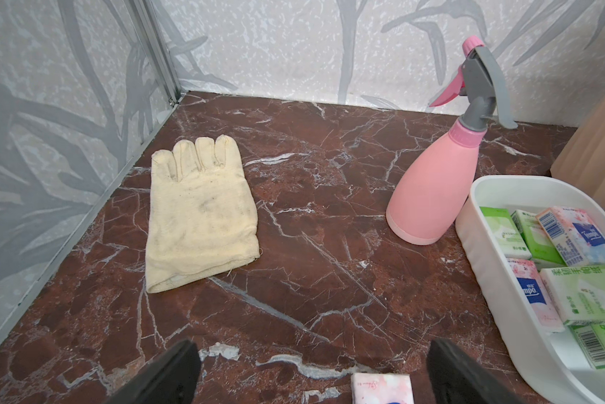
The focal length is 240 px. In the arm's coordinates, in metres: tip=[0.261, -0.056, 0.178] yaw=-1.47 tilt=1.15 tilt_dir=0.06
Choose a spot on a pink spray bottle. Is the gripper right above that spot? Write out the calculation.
Pink spray bottle: pixel (430, 194)
Spot straight below the gripper: (299, 391)
Error right in the picture: about 0.140 m
Error up in the picture: about 0.166 m
Picture right, in the arm's axes = (cos(yaw), sin(yaw)) = (cos(-1.47), sin(-1.47)) = (0.101, -0.995)
Picture up, in the arm's axes = (-sin(yaw), cos(yaw)) = (0.995, 0.101)
Move = error right * picture right + error up * picture up = 0.140 * (0.101, -0.995) + 0.166 * (0.995, 0.101) = (0.179, -0.123) m
Target = tip + move = (0.261, -0.056) + (0.179, -0.123) = (0.440, -0.179) m
Distance to move = sqrt(0.179^2 + (-0.123)^2) = 0.217 m
Lined up (within 0.02 m)? 0.217 >= 0.02, so no
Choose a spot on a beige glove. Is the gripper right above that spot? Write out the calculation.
Beige glove: pixel (202, 219)
Spot straight below the gripper: (299, 391)
Error right in the picture: about -0.137 m
Error up in the picture: about 0.182 m
Picture right, in the arm's axes = (cos(yaw), sin(yaw)) = (cos(-1.47), sin(-1.47)) = (0.101, -0.995)
Picture up, in the arm's axes = (-sin(yaw), cos(yaw)) = (0.995, 0.101)
Move = error right * picture right + error up * picture up = -0.137 * (0.101, -0.995) + 0.182 * (0.995, 0.101) = (0.167, 0.155) m
Target = tip + move = (0.261, -0.056) + (0.167, 0.155) = (0.428, 0.099) m
Distance to move = sqrt(0.167^2 + 0.155^2) = 0.228 m
Lined up (within 0.02 m)? 0.228 >= 0.02, so no
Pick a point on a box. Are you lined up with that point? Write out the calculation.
Box: pixel (597, 294)
Spot straight below the gripper: (299, 391)
Error right in the picture: about 0.299 m
Error up in the picture: about 0.071 m
Picture right, in the arm's axes = (cos(yaw), sin(yaw)) = (cos(-1.47), sin(-1.47)) = (0.101, -0.995)
Picture up, in the arm's axes = (-sin(yaw), cos(yaw)) = (0.995, 0.101)
Move = error right * picture right + error up * picture up = 0.299 * (0.101, -0.995) + 0.071 * (0.995, 0.101) = (0.101, -0.290) m
Target = tip + move = (0.261, -0.056) + (0.101, -0.290) = (0.362, -0.346) m
Distance to move = sqrt(0.101^2 + (-0.290)^2) = 0.307 m
Lined up (within 0.02 m)? 0.307 >= 0.02, so no
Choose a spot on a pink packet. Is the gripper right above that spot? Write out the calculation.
Pink packet: pixel (523, 267)
Spot straight below the gripper: (299, 391)
Error right in the picture: about 0.259 m
Error up in the picture: about 0.109 m
Picture right, in the arm's axes = (cos(yaw), sin(yaw)) = (cos(-1.47), sin(-1.47)) = (0.101, -0.995)
Picture up, in the arm's axes = (-sin(yaw), cos(yaw)) = (0.995, 0.101)
Move = error right * picture right + error up * picture up = 0.259 * (0.101, -0.995) + 0.109 * (0.995, 0.101) = (0.135, -0.247) m
Target = tip + move = (0.261, -0.056) + (0.135, -0.247) = (0.396, -0.303) m
Distance to move = sqrt(0.135^2 + (-0.247)^2) = 0.281 m
Lined up (within 0.02 m)? 0.281 >= 0.02, so no
